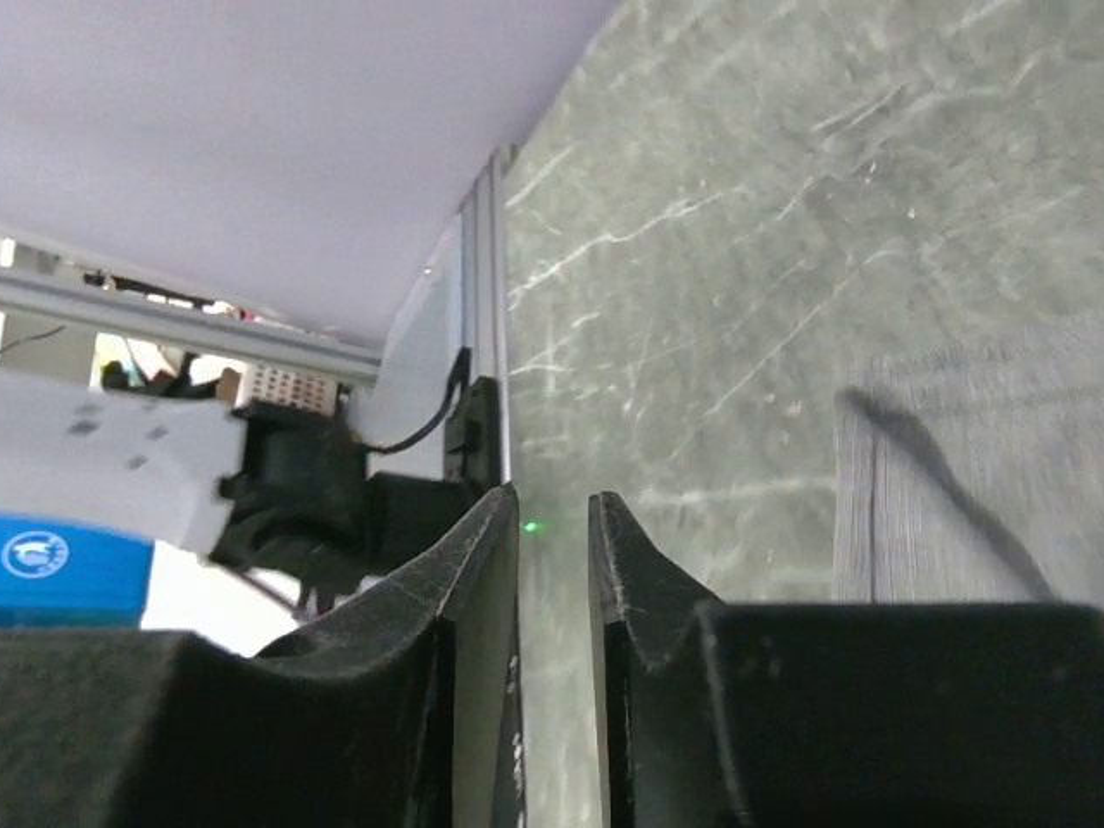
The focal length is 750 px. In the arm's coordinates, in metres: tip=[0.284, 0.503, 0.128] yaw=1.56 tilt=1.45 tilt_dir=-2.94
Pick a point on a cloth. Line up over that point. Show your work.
Cloth: pixel (1070, 456)
Where the gripper would land: (925, 576)
Offset right in the image ≈ 0.045 m
Offset up in the image ≈ 0.018 m
Image right, in the arm's axes = (cos(yaw), sin(yaw)) = (cos(1.56), sin(1.56)) = (0.011, 1.000)
Image up, in the arm's axes = (-sin(yaw), cos(yaw)) = (-1.000, 0.011)
Move = offset right · image right + offset up · image up = 0.045 · (0.011, 1.000) + 0.018 · (-1.000, 0.011) = (-0.018, 0.045) m
Target = tip + move = (0.284, 0.503) + (-0.018, 0.045) = (0.266, 0.548) m
Length of the move = √((-0.018)² + 0.045²) = 0.048 m
Lined up before moving (within 0.02 m)? 0.048 ≥ 0.02, so no
